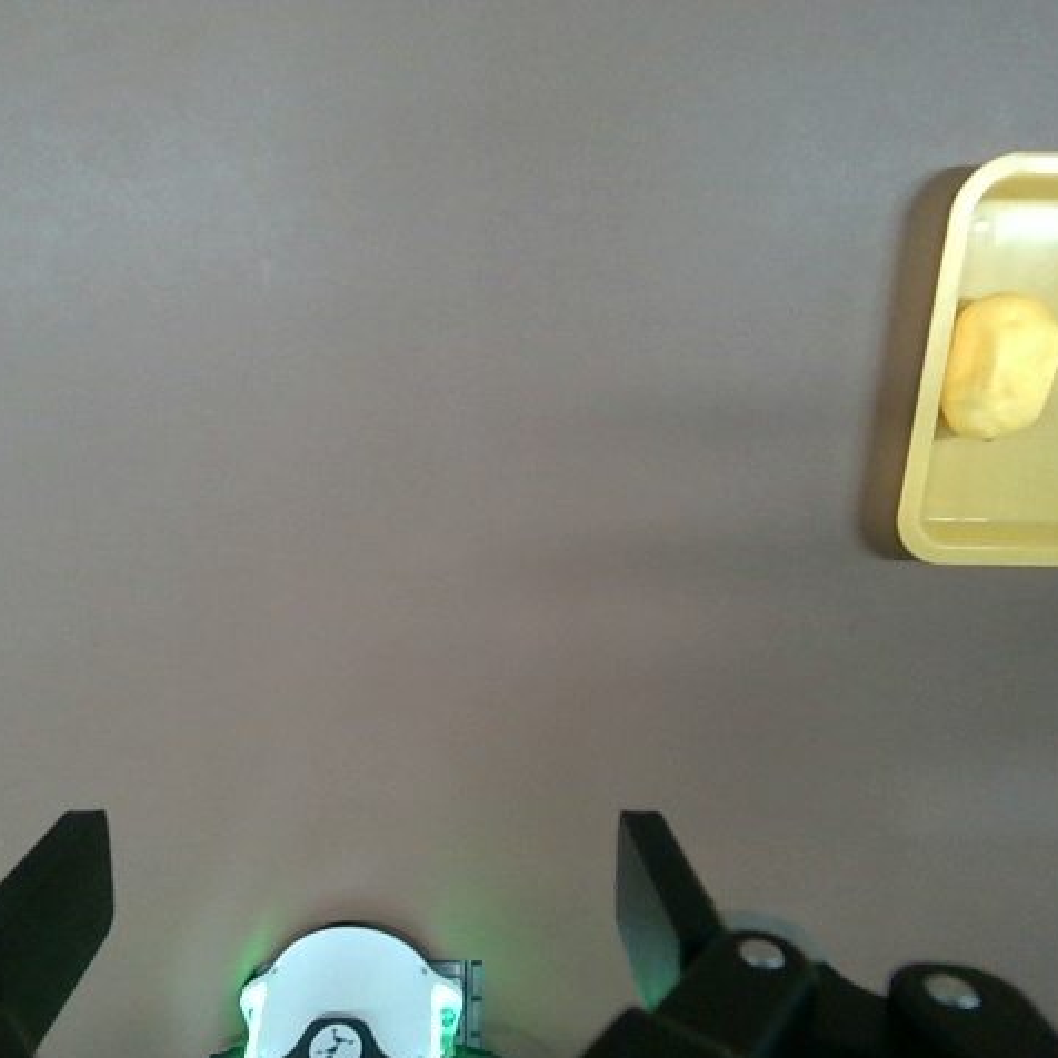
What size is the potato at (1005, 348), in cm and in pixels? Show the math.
Physical span ≈ 9.0 cm
Edges: (987, 438), (1016, 295)
Span in the image = √((1016 - 987)² + (438 - 295)²) = 146 px
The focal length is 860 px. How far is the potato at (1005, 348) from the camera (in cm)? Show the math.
Distance from the camera = focal length × physical span / span in the image = 860 × 9.0 / 146 = 53.0 cm
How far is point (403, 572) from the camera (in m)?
0.62
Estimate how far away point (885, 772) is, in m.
0.66
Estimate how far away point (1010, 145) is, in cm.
53.9
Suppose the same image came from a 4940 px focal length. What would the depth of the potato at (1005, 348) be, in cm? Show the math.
Distance from the camera = focal length × physical span / span in the image = 4940 × 9.0 / 146 = 304.5 cm
